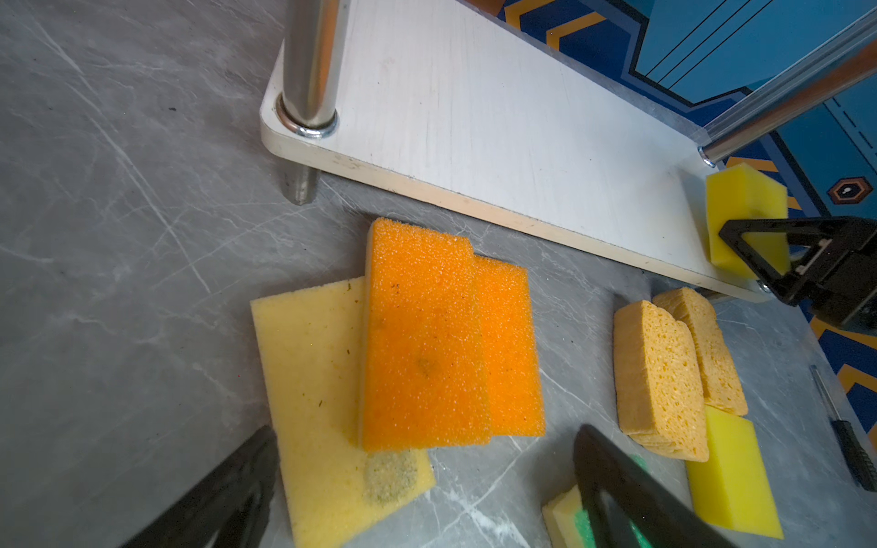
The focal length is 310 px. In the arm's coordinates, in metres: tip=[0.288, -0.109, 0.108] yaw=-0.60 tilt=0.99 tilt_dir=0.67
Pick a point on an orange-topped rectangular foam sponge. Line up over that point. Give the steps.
Orange-topped rectangular foam sponge: at (425, 377)
Spot straight below the gripper: (373, 442)
Error right in the picture ≈ 0.025 m
Error up in the picture ≈ 0.027 m
Picture right, in the arm's axes = (cos(yaw), sin(yaw)) = (cos(-0.60), sin(-0.60)) = (0.825, -0.565)
Picture up, in the arm's axes = (-sin(yaw), cos(yaw)) = (0.565, 0.825)
Move = error right · picture right + error up · picture up = 0.025 · (0.825, -0.565) + 0.027 · (0.565, 0.825) = (0.036, 0.008) m
Target = tip + move = (0.288, -0.109) + (0.036, 0.008) = (0.324, -0.101) m
Distance to move = √(0.036² + 0.008²) = 0.037 m
Already lined up (within 0.02 m)? 0.037 ≥ 0.02, so no
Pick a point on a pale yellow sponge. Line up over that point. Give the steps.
Pale yellow sponge: at (732, 497)
Spot straight below the gripper: (373, 442)
Error right in the picture ≈ 0.305 m
Error up in the picture ≈ -0.042 m
Picture right, in the arm's axes = (cos(yaw), sin(yaw)) = (cos(-0.60), sin(-0.60)) = (0.825, -0.565)
Picture up, in the arm's axes = (-sin(yaw), cos(yaw)) = (0.565, 0.825)
Move = error right · picture right + error up · picture up = 0.305 · (0.825, -0.565) + (-0.042) · (0.565, 0.825) = (0.228, -0.207) m
Target = tip + move = (0.288, -0.109) + (0.228, -0.207) = (0.516, -0.316) m
Distance to move = √(0.228² + (-0.207)²) = 0.308 m
Already lined up (within 0.02 m)? 0.308 ≥ 0.02, so no
